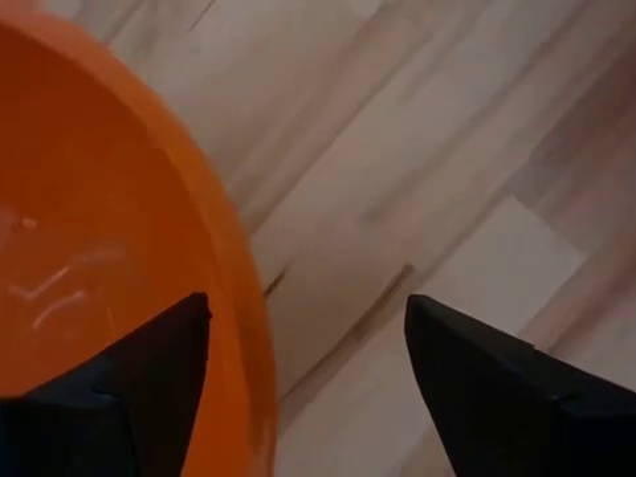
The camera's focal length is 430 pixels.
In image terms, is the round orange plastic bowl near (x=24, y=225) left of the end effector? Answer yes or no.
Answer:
yes
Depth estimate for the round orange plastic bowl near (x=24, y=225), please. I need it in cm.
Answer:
roughly 19.1 cm
